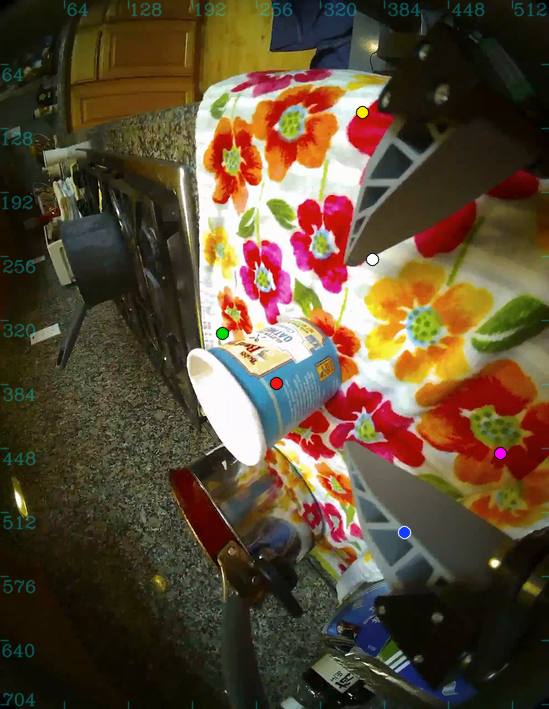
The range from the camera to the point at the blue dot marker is 64 mm.
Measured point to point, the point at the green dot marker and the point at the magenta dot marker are 283 mm apart.
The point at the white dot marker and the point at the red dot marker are 85 mm apart.
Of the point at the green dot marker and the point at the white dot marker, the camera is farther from the point at the green dot marker.
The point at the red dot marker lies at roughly 156 mm from the camera.
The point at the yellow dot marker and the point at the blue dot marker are 167 mm apart.
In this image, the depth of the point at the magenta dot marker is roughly 119 mm.
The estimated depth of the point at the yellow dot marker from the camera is 108 mm.
